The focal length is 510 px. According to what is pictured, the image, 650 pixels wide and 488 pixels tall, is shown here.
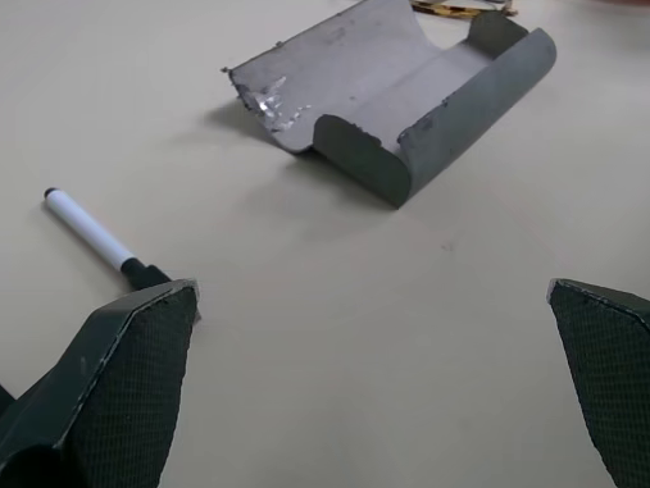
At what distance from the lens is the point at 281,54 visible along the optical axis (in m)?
0.285

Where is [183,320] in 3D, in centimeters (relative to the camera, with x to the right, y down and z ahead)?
(-2.7, 1.5, 9.5)

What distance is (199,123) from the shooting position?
0.283 meters

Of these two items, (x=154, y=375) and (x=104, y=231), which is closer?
(x=154, y=375)

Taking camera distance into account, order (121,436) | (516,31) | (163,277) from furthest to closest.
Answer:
(516,31)
(163,277)
(121,436)

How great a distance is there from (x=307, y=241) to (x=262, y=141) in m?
0.079

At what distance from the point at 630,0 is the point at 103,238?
419 millimetres

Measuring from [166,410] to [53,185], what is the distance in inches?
8.12

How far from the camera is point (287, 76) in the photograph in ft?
0.950

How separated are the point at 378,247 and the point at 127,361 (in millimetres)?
154

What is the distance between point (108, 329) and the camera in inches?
2.75

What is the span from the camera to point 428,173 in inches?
9.28

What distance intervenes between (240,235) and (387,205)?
0.222 ft

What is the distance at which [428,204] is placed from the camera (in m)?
0.232

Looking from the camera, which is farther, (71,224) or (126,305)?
(71,224)

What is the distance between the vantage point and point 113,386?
0.065 meters

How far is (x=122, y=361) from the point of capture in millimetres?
68

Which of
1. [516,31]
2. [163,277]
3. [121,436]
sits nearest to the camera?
[121,436]

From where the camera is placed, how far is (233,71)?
0.877 feet

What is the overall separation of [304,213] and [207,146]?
0.075m

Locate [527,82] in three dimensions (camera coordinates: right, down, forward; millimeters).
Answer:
(115, -92, 287)

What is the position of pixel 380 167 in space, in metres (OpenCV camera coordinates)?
(0.025, -0.034, 0.227)

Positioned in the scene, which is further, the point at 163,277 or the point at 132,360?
the point at 163,277
